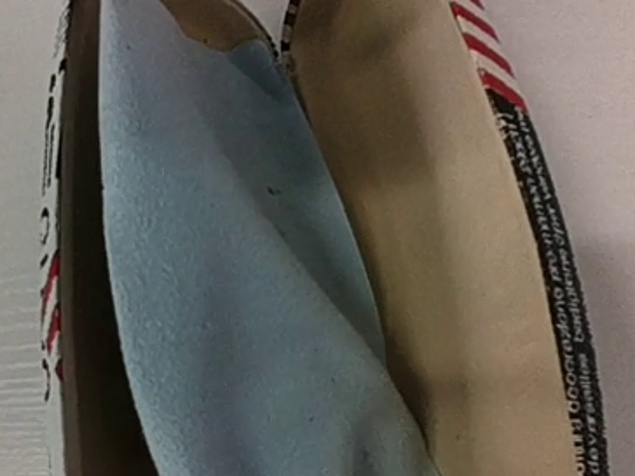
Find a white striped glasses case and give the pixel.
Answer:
(534, 225)

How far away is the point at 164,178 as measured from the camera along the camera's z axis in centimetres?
10.4

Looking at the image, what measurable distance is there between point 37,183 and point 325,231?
0.308ft

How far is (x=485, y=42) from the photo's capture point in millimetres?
104

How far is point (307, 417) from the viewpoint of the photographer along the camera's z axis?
0.099 metres

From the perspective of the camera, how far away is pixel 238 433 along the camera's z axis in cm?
9.4

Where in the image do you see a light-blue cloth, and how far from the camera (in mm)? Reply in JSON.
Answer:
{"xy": [238, 326], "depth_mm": 101}

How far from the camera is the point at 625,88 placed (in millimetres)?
154

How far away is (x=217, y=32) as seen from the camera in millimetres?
147

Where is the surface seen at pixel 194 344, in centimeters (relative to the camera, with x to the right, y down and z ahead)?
(-2.0, 1.7, 9.6)

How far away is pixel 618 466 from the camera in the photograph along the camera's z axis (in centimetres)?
12.1

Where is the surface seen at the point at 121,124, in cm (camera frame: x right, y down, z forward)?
(-3.5, -2.1, 10.5)

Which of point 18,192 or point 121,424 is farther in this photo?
point 18,192

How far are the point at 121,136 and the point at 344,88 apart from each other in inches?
2.50

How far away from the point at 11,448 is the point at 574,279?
5.58 inches

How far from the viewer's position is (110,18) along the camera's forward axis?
0.111 m

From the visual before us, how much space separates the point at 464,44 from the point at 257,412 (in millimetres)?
74

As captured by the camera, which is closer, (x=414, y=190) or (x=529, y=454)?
(x=529, y=454)

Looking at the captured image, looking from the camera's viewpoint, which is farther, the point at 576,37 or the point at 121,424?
the point at 576,37
